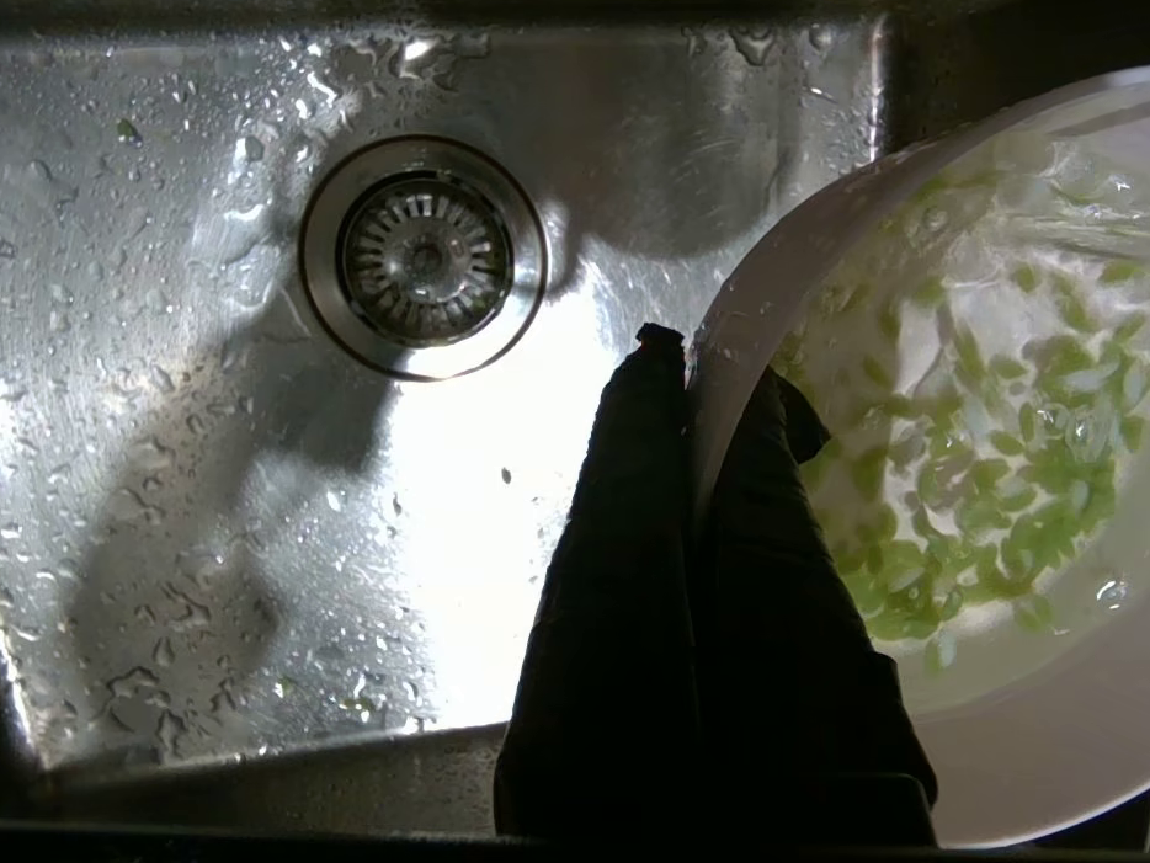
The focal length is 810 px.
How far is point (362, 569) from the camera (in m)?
0.431
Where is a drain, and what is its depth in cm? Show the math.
Location: (424, 255)
Endpoints: (302, 257), (543, 257)
Apparent size = 543 − 302 = 241 px
True size ≈ 11.5 cm
Distance = focal length × true size ÷ apparent size = 810 × 11.5 ÷ 241 = 38.7 cm
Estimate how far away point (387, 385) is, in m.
0.404
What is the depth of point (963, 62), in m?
0.316
